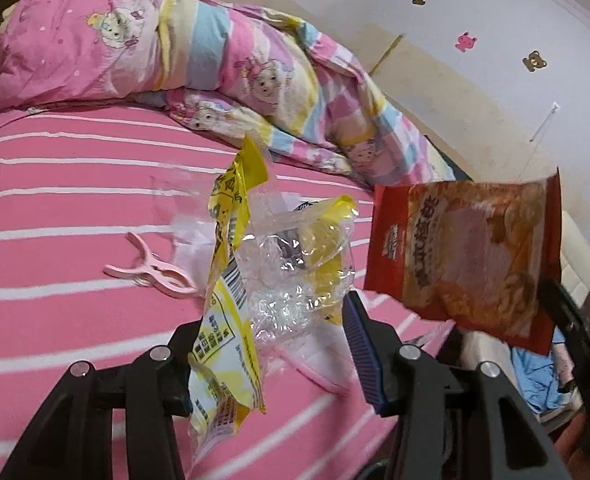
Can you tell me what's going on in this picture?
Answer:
A black gripper is closing around a yellow and clear plastic wrapper above a pink striped bed sheet, with a pink clip, colorful bedding and a reddish-brown food package nearby.
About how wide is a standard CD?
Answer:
A standard CD is about 12 centimeters across.
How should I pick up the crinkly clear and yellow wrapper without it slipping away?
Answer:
Pinch a folded or bunched part of the plastic firmly and lift it slowly.
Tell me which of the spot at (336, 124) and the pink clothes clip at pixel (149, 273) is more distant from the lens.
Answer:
spot at (336, 124)
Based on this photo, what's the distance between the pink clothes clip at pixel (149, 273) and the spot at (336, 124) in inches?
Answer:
26.4
